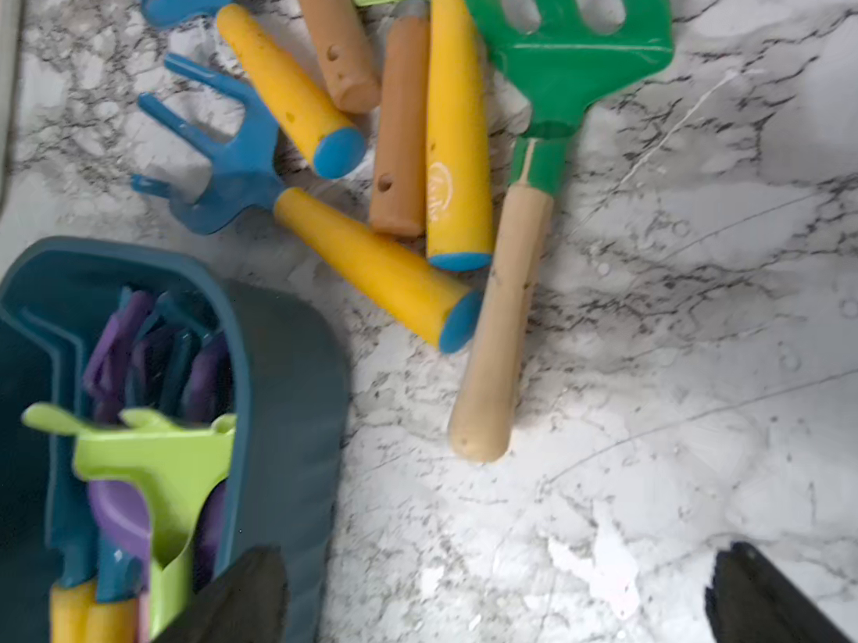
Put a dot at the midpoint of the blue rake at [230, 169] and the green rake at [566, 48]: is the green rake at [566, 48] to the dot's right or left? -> Right.
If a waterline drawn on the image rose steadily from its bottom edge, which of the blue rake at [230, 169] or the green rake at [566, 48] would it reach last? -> The green rake.
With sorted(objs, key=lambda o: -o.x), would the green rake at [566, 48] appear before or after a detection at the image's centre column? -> Before.
